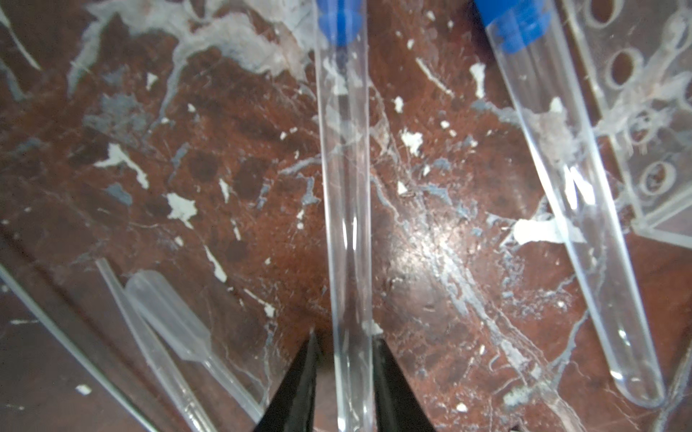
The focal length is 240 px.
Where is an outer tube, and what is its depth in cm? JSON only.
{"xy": [522, 23], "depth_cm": 6.8}
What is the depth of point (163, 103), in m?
0.077
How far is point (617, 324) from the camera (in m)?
0.101
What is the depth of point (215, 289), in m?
0.091
